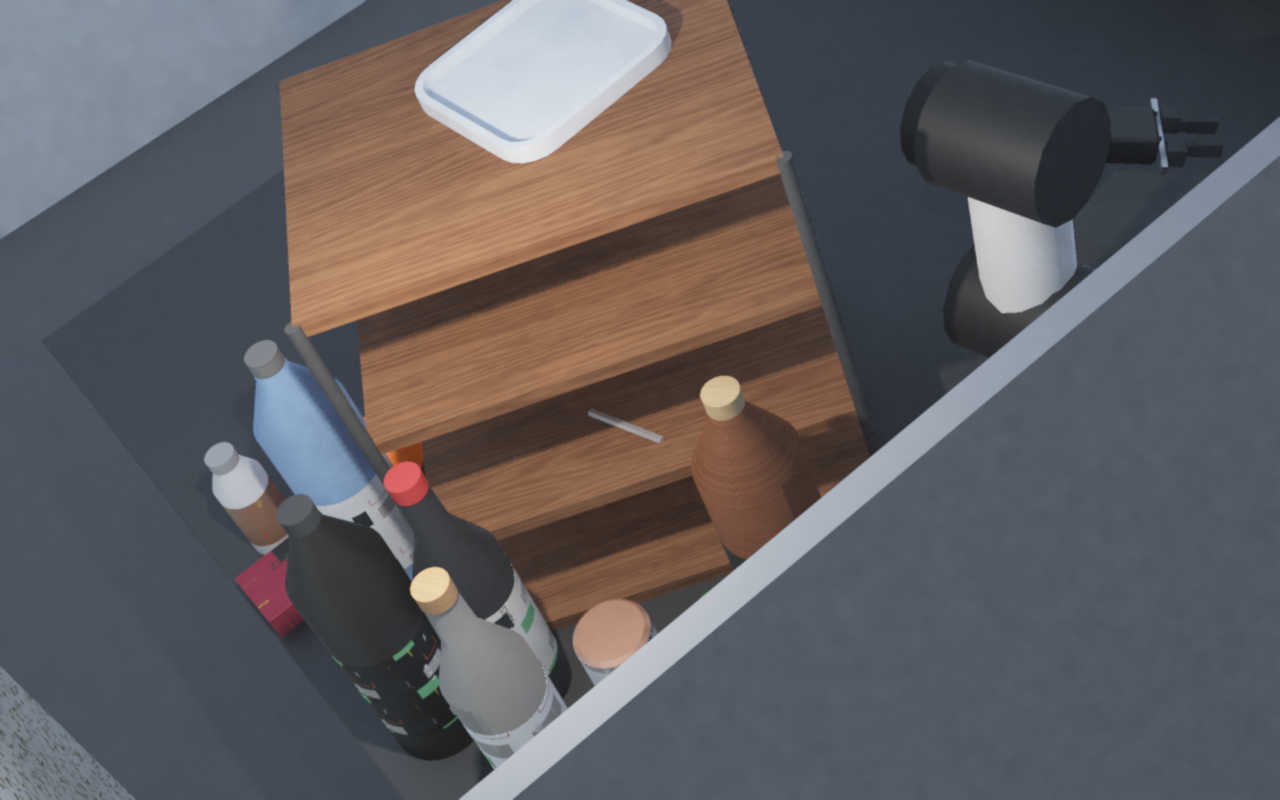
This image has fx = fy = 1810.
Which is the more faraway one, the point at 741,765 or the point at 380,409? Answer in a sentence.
The point at 380,409 is deeper.
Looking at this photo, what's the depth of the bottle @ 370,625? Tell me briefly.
Close to 4.7ft.
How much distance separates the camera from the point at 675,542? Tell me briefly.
Somewhere near 5.4ft.
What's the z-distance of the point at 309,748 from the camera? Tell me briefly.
Depth: 8.6ft.
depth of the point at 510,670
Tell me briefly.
Around 4.5ft.
